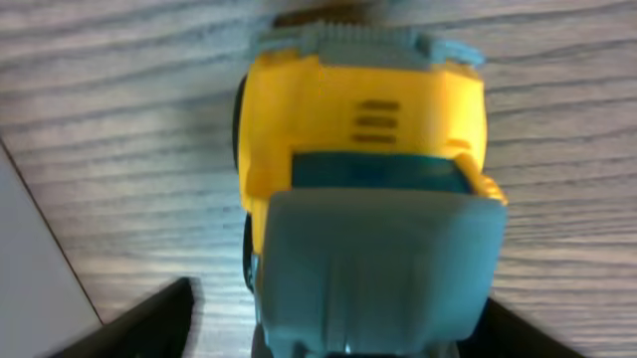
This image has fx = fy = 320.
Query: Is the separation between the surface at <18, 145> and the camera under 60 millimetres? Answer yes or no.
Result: No
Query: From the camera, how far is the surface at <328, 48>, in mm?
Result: 67
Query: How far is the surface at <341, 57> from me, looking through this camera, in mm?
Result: 64
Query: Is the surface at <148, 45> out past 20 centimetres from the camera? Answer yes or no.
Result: No
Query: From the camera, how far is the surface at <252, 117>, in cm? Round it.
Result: 7
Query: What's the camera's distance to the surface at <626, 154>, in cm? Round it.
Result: 12
